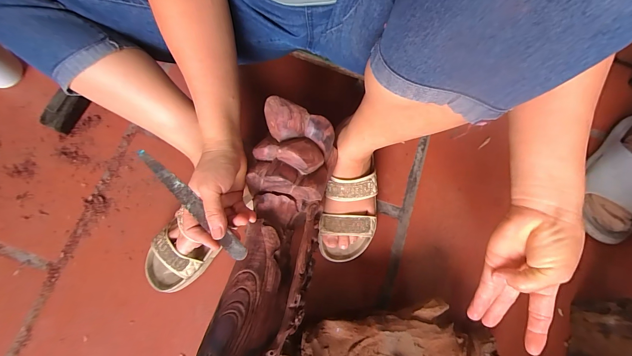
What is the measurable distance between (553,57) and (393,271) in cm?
39.4

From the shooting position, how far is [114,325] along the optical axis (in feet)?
1.443

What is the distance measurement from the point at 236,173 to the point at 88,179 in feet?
1.108

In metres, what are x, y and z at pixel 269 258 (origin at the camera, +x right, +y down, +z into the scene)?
(-0.055, 0.095, 0.343)

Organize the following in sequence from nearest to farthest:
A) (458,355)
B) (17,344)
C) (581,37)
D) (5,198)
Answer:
1. (581,37)
2. (458,355)
3. (17,344)
4. (5,198)

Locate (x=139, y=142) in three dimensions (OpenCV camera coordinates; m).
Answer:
(-0.320, -0.064, 0.525)

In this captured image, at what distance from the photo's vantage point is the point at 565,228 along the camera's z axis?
25.7cm

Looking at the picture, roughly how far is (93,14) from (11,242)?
390 millimetres

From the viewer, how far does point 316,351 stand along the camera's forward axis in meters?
0.369

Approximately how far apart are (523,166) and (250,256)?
0.304m

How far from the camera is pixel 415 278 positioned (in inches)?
18.60

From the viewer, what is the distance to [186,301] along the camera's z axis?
0.454m

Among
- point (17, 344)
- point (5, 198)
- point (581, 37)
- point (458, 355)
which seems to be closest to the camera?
point (581, 37)

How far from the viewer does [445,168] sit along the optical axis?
0.524 meters

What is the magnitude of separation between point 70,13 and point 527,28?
45.6 cm

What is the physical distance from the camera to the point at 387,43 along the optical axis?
0.205 metres

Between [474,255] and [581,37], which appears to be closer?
[581,37]

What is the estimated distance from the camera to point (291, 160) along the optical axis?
1.183 feet

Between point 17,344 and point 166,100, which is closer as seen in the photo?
point 166,100

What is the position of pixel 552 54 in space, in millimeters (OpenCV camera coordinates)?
(119, -62, 146)

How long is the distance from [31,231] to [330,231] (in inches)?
18.77

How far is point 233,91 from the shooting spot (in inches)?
14.06

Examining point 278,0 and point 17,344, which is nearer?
point 278,0
